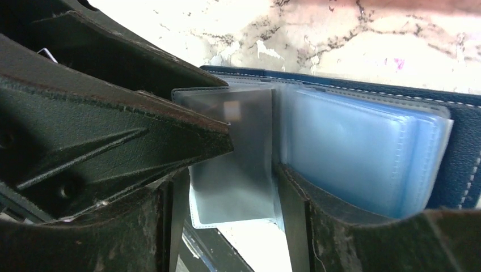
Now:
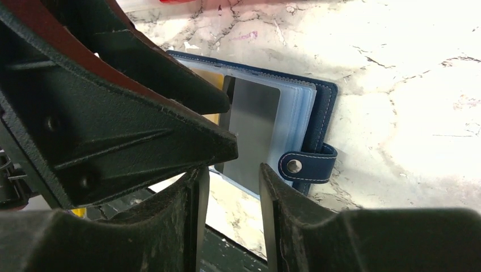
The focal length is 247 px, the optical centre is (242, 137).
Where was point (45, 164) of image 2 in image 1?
moved
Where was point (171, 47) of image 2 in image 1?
[234, 44]
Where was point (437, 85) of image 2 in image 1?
out of view
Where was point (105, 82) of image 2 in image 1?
moved
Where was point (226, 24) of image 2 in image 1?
[340, 30]
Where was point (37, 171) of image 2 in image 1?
moved
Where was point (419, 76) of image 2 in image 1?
out of view
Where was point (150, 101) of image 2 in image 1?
moved
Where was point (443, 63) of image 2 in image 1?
out of view
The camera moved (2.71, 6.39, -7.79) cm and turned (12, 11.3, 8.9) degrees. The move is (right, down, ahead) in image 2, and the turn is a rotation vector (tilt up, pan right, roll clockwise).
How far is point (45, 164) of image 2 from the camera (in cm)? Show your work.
Same point in image 1: it moved, so can't triangulate
Estimated depth: about 9.4 cm
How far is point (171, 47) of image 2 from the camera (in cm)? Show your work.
Same point in image 1: (234, 44)
Lens distortion: small
With the camera's turn undone = (234, 44) rotated by (-12, -11.3, -8.9) degrees = (176, 104)
Shift in y = 104 - 47 = 57 px
Pixels from centre = 104 - 137 = -33 px
Depth = (focal length * move down - pixels from centre * move ahead) / shift = (247 * 6.39 - (-33) * (-7.79)) / 57 = (1578.33 - 257.07) / 57 = 1321.26 / 57 = 23.2 cm
